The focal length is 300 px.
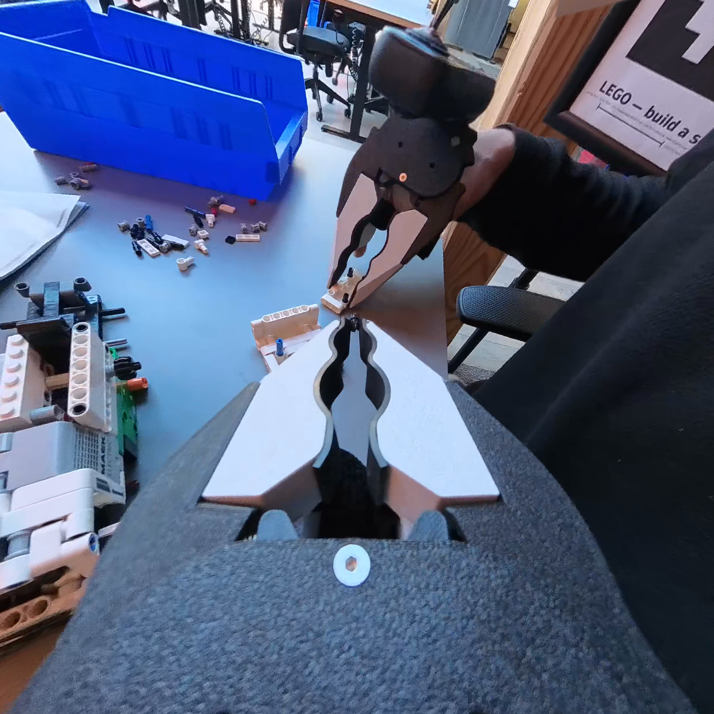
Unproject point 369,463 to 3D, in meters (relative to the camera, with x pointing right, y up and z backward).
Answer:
(0.003, -0.028, -0.080)

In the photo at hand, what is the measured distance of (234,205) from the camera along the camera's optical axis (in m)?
0.35

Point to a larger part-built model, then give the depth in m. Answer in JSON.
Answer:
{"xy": [58, 386], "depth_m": 0.153}

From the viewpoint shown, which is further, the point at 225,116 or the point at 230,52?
the point at 230,52

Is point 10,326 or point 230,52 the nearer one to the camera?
point 10,326

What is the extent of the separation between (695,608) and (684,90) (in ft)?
1.76

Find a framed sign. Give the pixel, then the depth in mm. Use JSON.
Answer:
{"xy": [637, 77], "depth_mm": 378}

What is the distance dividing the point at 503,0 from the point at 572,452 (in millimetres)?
7127

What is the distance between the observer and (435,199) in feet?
0.77

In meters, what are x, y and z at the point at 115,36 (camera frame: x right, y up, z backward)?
(-0.321, 0.427, -0.398)

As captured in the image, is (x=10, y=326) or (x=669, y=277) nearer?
(x=669, y=277)

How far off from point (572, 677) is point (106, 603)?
0.227ft

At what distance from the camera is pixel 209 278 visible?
27.8cm

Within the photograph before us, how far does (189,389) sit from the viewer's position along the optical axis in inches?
8.35

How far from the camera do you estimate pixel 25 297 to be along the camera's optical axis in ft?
0.68

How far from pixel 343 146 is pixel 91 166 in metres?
2.58

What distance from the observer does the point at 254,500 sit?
0.06 m

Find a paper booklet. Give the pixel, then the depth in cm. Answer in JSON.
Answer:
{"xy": [31, 224], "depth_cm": 26.9}

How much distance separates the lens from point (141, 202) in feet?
1.07

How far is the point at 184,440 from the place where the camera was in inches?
7.54
